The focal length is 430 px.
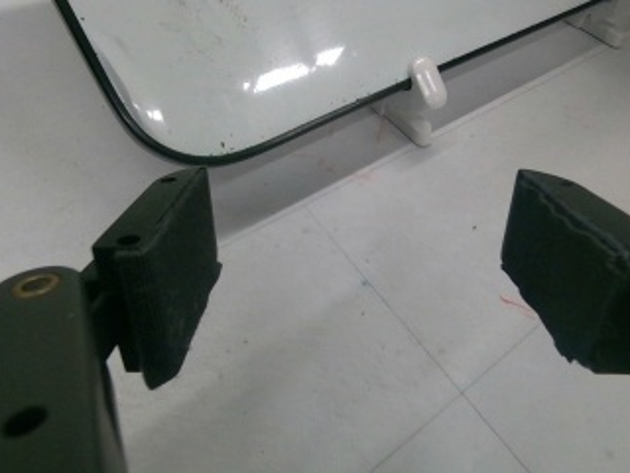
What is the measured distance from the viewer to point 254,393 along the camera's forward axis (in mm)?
137

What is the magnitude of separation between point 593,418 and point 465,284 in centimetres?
6.0

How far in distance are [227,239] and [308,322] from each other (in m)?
0.047

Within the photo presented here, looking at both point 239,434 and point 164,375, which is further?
point 239,434

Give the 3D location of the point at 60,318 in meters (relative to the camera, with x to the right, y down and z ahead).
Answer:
(-0.038, 0.012, 0.066)

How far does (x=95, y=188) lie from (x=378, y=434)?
0.481 feet

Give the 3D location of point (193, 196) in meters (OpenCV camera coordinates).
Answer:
(-0.027, -0.009, 0.096)

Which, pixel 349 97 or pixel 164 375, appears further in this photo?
pixel 349 97

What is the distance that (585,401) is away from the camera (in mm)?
138

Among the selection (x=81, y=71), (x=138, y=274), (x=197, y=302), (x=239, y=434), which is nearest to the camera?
(x=138, y=274)

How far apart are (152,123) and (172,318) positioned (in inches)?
3.30

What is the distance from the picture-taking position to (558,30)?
0.275m

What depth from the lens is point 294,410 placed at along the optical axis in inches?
5.27

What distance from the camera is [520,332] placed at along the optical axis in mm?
152

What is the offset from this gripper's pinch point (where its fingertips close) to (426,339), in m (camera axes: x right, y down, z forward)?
(0.030, 0.041, 0.042)

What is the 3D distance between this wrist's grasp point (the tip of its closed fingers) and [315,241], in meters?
0.065

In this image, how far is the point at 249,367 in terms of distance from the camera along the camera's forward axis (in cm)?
14.1

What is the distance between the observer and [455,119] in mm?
218

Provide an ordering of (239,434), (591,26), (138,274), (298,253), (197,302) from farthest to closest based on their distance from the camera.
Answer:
1. (591,26)
2. (298,253)
3. (239,434)
4. (197,302)
5. (138,274)

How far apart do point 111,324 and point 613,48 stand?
1.078 feet

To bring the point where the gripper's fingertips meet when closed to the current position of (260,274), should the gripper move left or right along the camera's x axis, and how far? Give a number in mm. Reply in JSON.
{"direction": "left", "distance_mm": 30}

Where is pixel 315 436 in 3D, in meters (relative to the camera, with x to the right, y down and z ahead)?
(0.000, 0.061, 0.130)

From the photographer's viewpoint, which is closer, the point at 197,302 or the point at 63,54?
the point at 197,302

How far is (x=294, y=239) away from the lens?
171 millimetres

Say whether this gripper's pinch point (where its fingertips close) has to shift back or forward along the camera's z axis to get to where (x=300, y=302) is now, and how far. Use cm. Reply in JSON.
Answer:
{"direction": "forward", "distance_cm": 4.8}

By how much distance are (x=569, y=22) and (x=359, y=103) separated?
206 mm

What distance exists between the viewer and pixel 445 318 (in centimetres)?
15.4
